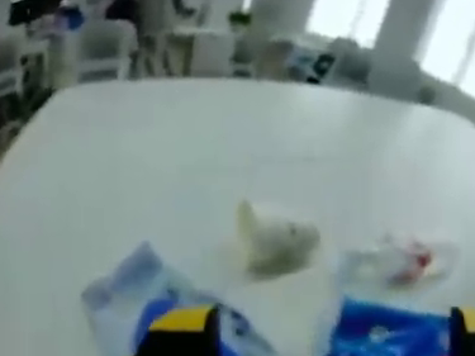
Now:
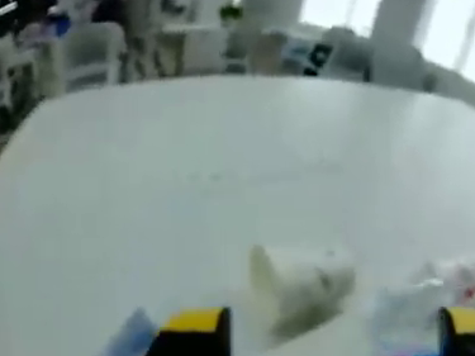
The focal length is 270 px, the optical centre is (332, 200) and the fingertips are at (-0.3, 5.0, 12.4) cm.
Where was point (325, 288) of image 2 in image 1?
[292, 236]
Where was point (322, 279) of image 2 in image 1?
[291, 230]
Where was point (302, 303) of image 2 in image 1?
[273, 248]
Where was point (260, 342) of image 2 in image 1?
[237, 279]
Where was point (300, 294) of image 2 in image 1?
[272, 240]
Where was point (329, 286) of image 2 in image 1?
[296, 234]
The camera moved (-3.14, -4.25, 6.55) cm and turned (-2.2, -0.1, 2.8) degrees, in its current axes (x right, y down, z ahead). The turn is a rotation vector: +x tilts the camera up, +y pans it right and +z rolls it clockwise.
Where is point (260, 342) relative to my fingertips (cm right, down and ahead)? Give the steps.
In image 1: (237, 279)
Lens distortion: too large to triangulate
Depth by eye: about 19.8 cm
Right of the camera: about -6.0 cm
Down from the camera: about 12.0 cm
Offset = (right, down, depth) - fingertips = (-6.0, 12.0, 19.8) - (-0.3, 5.0, 12.4) = (-5.7, 7.0, 7.4) cm
Between the fingers? no
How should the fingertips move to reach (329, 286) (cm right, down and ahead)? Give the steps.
In image 1: (296, 234)
Lens distortion: small
With the camera's turn undone = (296, 234) rotated by (2.2, 0.1, -2.8) degrees = (298, 225)
Disparity in y = 225 - 286 = -61 px
Pixels from centre = 225 - 200 = 25 px
Depth = (focal length * move down - pixels from centre * move ahead) / disparity = (270 * (-4.25) - 25 * 6.55) / (-61) = (-1147.5 - 163.75) / (-61) = -1311.25 / (-61) = 21.5 cm
Right of the camera: about -0.2 cm
Down from the camera: about 7.2 cm
Offset = (right, down, depth) - fingertips = (-0.2, 7.2, 21.5) - (-0.3, 5.0, 12.4) = (0.1, 2.2, 9.1) cm
Between the fingers? no
